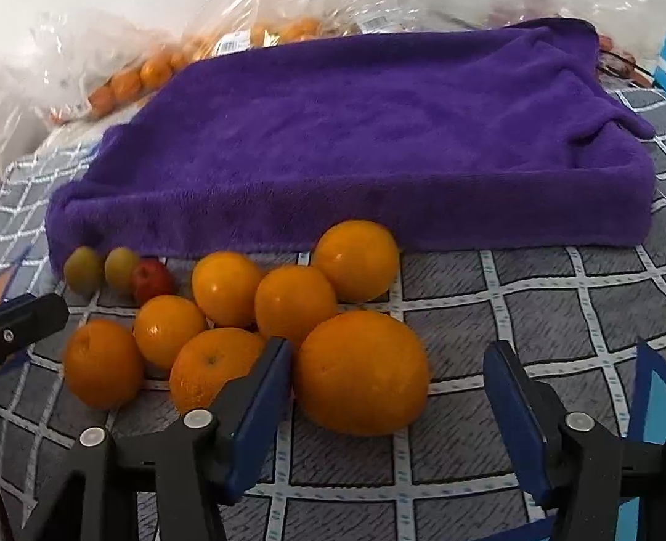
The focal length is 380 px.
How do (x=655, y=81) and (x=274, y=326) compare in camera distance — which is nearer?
(x=274, y=326)

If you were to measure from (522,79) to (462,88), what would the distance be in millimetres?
46

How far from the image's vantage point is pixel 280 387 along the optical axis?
0.10 m

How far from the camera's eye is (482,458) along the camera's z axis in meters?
0.11

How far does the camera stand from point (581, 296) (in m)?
0.14

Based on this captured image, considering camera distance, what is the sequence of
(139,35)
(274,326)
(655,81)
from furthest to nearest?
1. (139,35)
2. (655,81)
3. (274,326)

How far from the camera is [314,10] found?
0.33 meters

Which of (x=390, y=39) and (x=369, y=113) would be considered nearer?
(x=369, y=113)

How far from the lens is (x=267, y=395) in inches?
3.60

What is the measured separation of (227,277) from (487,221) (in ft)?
0.36

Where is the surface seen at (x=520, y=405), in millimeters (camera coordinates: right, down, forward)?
(41, 31, 74)

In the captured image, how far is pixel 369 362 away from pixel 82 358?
120 millimetres

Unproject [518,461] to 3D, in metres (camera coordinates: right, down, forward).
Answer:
(0.039, 0.043, 0.069)

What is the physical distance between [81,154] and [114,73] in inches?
4.04

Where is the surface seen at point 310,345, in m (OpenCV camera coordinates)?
(-0.007, 0.022, 0.110)

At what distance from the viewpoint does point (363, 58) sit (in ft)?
0.93

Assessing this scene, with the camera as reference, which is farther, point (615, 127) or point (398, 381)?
point (615, 127)

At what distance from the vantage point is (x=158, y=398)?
5.69 inches

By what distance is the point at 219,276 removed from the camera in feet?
0.49

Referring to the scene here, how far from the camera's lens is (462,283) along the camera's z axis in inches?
6.13

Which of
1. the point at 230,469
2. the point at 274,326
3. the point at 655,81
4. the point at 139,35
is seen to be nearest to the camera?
the point at 230,469

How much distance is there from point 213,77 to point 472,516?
0.36 m

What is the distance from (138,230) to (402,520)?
0.597 feet
